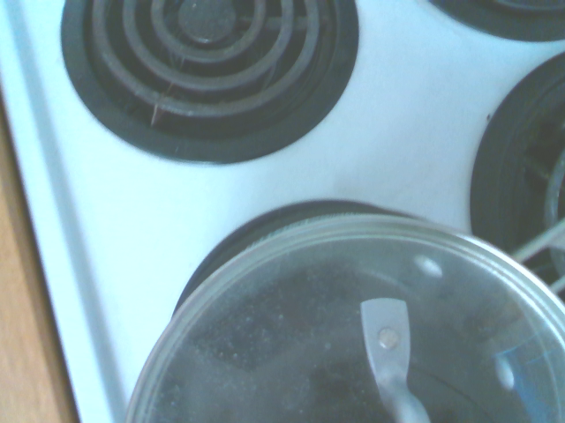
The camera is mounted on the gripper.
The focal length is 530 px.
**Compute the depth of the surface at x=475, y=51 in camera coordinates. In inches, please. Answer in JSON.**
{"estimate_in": 13.8}

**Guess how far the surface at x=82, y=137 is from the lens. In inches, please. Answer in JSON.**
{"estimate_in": 12.7}

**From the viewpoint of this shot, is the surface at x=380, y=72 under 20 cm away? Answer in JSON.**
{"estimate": false}

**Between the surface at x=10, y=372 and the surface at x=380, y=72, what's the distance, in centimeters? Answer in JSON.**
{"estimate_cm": 27.7}

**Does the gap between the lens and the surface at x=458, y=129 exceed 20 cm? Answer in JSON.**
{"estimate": true}

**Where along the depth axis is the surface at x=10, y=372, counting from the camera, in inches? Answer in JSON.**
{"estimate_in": 11.3}

